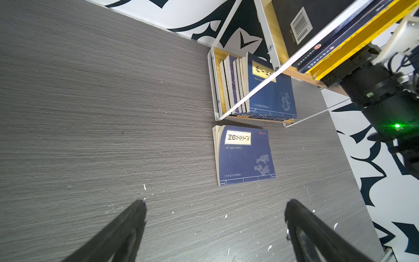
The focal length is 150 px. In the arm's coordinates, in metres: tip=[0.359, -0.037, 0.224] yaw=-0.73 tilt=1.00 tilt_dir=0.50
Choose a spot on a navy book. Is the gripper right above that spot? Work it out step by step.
Navy book: at (245, 156)
Spot straight below the gripper: (159, 205)
Gap right in the picture ≈ 0.195 m
Gap up in the picture ≈ 0.102 m
Picture right, in the arm's axes = (cos(yaw), sin(yaw)) = (cos(-0.73), sin(-0.73)) = (0.745, -0.667)
Picture up, in the arm's axes = (-sin(yaw), cos(yaw)) = (0.667, 0.745)
Move = gap right * picture right + gap up * picture up = 0.195 * (0.745, -0.667) + 0.102 * (0.667, 0.745) = (0.213, -0.054) m
New position = tip + move = (0.359, -0.037) + (0.213, -0.054) = (0.572, -0.091) m
Length of the move = sqrt(0.213^2 + (-0.054)^2) = 0.220 m
Lined up (within 0.02 m)? 0.220 >= 0.02, so no
